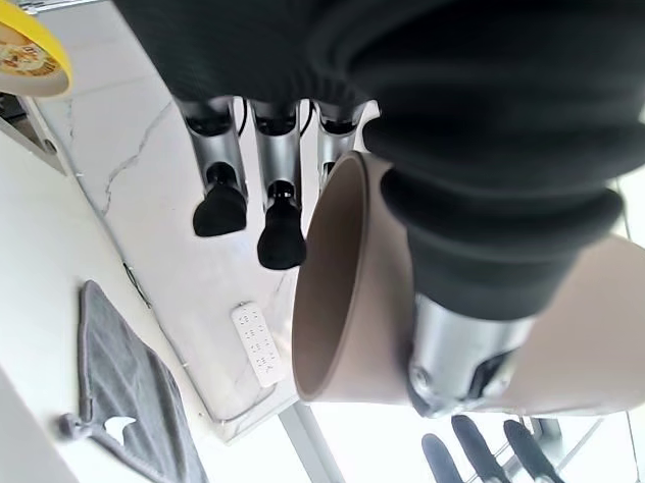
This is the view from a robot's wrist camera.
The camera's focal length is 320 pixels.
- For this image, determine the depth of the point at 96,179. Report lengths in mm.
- roughly 657 mm
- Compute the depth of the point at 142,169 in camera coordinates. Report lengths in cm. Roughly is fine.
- roughly 69 cm
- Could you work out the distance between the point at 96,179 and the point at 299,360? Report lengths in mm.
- roughly 703 mm
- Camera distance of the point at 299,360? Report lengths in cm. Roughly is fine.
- roughly 14 cm
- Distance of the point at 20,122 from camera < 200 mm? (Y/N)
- N
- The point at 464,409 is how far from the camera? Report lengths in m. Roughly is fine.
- roughly 0.10 m
